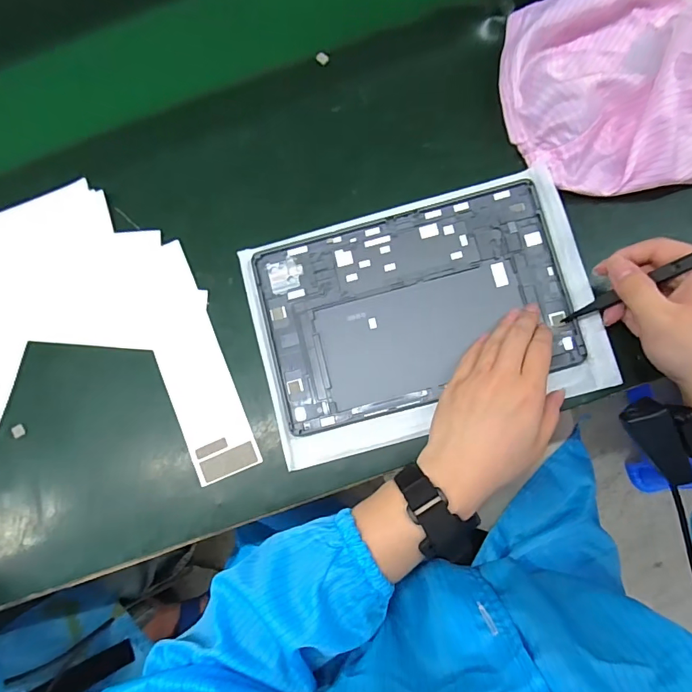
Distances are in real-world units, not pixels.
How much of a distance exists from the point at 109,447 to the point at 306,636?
25.6 centimetres

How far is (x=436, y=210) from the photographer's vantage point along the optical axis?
0.403 meters

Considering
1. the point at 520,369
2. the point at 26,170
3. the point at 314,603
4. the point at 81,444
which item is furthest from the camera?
the point at 26,170

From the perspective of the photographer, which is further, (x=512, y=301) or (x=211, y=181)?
(x=211, y=181)

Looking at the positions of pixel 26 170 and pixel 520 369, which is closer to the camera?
pixel 520 369

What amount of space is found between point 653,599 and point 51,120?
1287 mm

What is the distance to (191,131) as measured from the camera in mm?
474

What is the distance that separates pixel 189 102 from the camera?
1.593 ft

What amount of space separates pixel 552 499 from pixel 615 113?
0.392 meters

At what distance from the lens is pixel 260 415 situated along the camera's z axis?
0.390m

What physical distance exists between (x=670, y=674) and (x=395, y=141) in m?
0.444

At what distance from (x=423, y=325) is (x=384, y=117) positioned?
0.677 ft

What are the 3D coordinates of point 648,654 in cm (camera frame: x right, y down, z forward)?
(16.4, 16.8, 20.7)

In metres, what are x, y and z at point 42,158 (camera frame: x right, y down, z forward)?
(-0.283, -0.173, 0.476)

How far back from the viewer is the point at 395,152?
0.429 metres

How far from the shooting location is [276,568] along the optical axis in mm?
288

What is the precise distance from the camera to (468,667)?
242 millimetres

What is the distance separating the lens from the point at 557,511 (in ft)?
1.546

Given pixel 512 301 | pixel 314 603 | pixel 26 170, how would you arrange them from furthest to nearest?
1. pixel 26 170
2. pixel 512 301
3. pixel 314 603

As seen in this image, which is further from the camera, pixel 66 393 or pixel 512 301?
pixel 66 393

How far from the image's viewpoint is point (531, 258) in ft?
1.243

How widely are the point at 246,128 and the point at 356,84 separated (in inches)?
4.46

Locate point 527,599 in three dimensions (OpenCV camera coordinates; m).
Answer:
(0.122, 0.170, 0.269)
